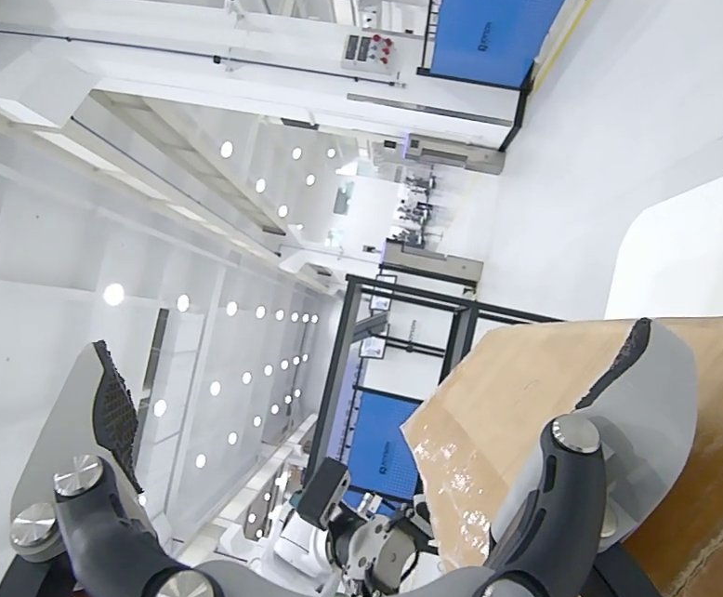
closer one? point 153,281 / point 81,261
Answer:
The nearer one is point 81,261.
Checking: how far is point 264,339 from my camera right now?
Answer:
It's 6.31 m away.
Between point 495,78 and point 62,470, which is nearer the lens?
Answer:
Point 62,470, by the look of it.
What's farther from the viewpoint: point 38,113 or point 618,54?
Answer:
That's point 38,113.
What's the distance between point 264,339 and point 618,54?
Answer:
Looks like 5.28 m.
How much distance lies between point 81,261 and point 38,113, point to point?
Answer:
Close to 1.40 m.
